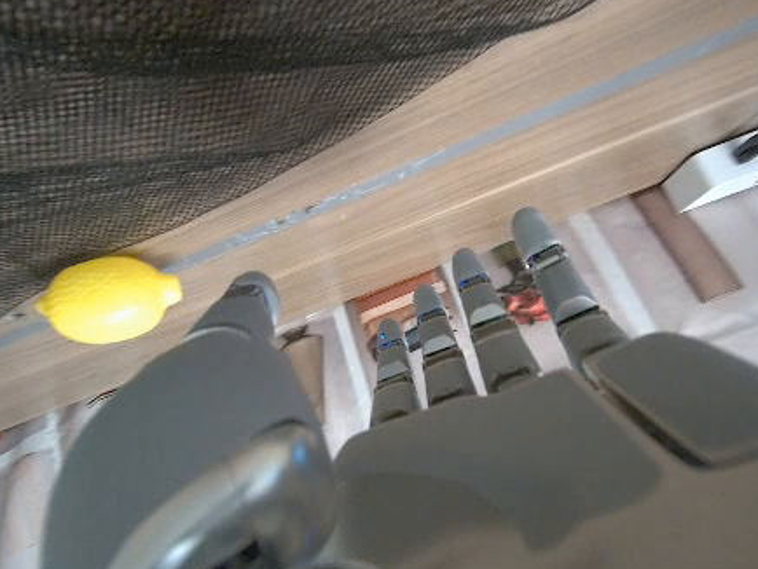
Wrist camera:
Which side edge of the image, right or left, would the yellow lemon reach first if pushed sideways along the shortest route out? left
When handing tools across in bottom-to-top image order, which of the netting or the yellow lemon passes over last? the netting
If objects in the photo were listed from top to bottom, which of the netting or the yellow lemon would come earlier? the netting
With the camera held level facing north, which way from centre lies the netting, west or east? west
